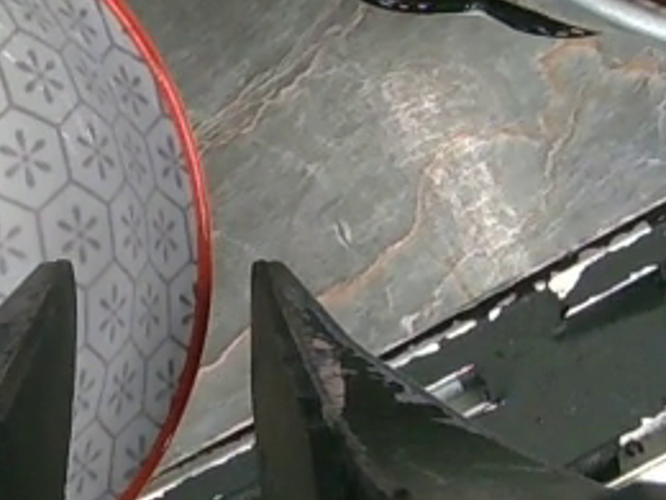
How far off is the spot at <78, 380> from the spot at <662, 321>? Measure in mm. 132 mm or so.
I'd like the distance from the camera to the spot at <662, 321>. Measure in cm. Looks like 23 cm.
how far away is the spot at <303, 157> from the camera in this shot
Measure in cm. Its depth is about 21 cm.
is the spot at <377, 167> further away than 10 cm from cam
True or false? True
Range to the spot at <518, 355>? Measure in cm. Estimated at 23 cm.
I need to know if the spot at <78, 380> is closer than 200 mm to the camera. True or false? True
